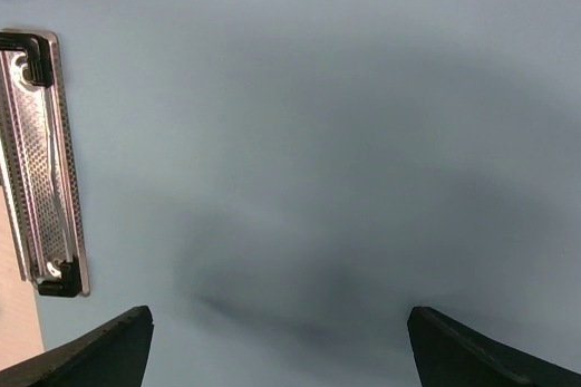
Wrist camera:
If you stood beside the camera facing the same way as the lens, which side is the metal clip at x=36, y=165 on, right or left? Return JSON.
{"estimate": "left"}
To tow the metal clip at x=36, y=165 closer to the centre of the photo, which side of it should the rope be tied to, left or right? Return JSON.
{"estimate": "right"}
